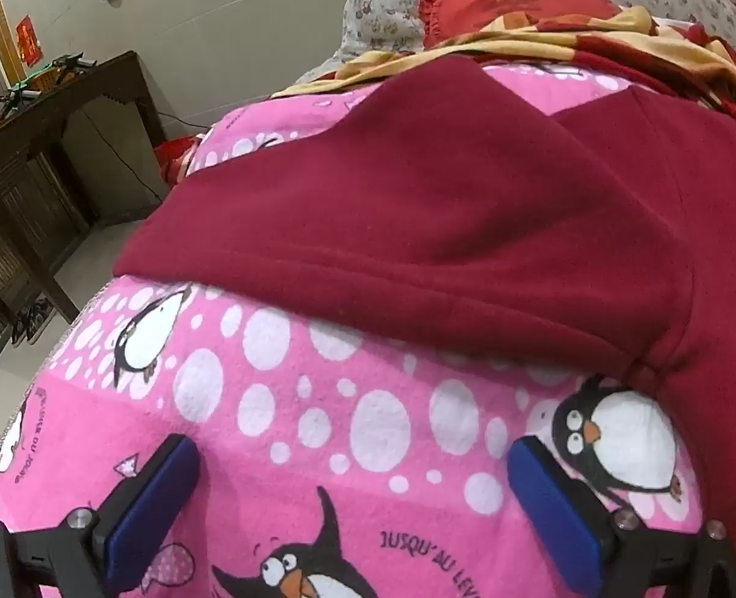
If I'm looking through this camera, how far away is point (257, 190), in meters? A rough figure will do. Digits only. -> 0.19
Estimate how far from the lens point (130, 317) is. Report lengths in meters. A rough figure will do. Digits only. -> 0.15
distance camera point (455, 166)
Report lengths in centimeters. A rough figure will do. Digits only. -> 14
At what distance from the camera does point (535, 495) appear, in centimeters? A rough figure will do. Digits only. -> 8
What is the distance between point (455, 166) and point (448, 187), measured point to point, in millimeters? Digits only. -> 10
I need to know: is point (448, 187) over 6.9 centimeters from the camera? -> yes
